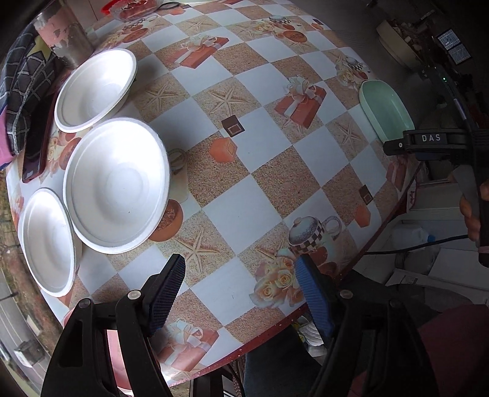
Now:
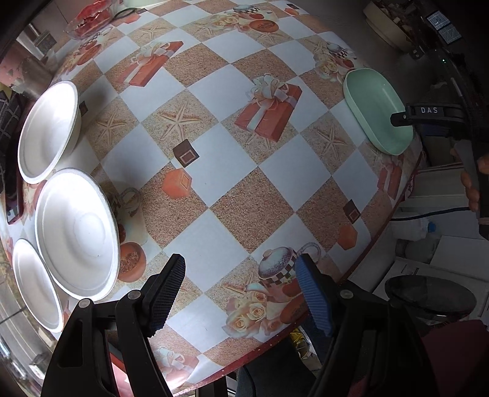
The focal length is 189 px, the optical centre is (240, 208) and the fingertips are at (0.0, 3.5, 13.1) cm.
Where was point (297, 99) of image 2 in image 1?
[322, 98]
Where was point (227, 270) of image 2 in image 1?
[261, 233]
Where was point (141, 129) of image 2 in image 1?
[192, 102]
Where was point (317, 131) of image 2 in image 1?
[338, 125]
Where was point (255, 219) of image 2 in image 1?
[288, 188]
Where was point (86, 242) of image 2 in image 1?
[118, 197]
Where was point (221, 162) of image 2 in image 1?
[263, 138]
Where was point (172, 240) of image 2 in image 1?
[213, 200]
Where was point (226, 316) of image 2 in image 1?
[254, 282]
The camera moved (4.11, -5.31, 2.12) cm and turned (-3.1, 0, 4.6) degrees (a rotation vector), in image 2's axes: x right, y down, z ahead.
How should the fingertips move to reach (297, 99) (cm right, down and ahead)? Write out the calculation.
Same point in image 1: (322, 98)
Lens distortion: too large to triangulate
Estimated depth ≈ 21.1 cm
Right of the camera ≈ 7.5 cm
Down from the camera ≈ -14.3 cm
From the fingertips = (right, down, depth) - fingertips = (7.5, -14.3, 21.1) - (0.0, 3.5, 13.1) = (7.5, -17.8, 8.0) cm
Between the fingers? no
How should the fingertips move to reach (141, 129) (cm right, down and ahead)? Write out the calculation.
Same point in image 1: (192, 102)
Lens distortion: too large to triangulate
Estimated depth ≈ 18.5 cm
Right of the camera ≈ -11.5 cm
Down from the camera ≈ -9.2 cm
From the fingertips = (right, down, depth) - fingertips = (-11.5, -9.2, 18.5) - (0.0, 3.5, 13.1) = (-11.5, -12.7, 5.4) cm
Between the fingers? no
